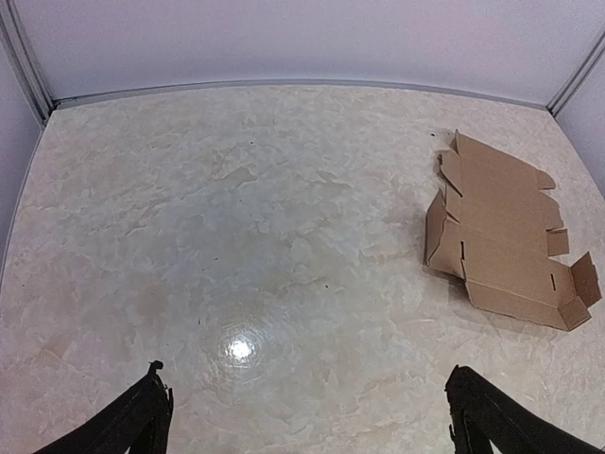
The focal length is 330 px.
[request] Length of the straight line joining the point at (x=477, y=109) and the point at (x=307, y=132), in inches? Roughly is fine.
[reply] around 15 inches
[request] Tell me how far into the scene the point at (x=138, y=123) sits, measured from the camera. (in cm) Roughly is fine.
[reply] around 44 centimeters
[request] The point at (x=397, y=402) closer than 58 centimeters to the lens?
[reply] yes
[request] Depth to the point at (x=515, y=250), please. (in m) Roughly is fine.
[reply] around 0.43 meters
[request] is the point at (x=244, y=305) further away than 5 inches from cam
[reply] yes
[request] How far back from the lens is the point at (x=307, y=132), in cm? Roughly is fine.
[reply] around 47 centimeters
